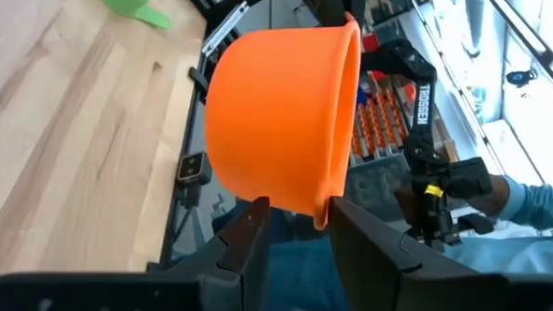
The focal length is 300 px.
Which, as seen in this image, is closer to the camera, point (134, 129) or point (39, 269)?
point (39, 269)

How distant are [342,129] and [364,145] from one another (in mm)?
3717

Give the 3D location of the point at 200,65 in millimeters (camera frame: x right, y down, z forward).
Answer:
(-160, -189, 634)

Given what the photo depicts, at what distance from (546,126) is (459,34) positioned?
185.5 cm

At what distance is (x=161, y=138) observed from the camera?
466mm

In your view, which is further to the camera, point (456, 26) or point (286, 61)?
point (456, 26)

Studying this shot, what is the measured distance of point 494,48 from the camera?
439.2 centimetres

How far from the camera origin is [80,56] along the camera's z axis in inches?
14.90

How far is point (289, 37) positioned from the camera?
4.35 inches

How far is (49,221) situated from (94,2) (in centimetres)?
31.7

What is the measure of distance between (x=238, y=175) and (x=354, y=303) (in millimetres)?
55

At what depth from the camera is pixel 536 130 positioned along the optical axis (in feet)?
13.118

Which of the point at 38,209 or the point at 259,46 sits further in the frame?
the point at 38,209

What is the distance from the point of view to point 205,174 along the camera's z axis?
45.1 centimetres

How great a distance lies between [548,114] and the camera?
3.804 meters

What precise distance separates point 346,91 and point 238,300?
0.399ft

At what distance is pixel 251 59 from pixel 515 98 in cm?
552.9

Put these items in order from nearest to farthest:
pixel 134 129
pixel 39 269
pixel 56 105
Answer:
1. pixel 39 269
2. pixel 56 105
3. pixel 134 129

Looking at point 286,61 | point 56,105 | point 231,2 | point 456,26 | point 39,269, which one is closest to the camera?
point 286,61

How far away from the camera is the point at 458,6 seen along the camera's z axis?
4.642m

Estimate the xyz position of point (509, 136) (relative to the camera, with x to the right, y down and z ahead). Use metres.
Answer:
(3.370, -0.277, 4.415)

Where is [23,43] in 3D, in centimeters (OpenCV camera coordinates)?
(-27.3, -12.1, 32.0)

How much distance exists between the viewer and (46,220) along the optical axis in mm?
288
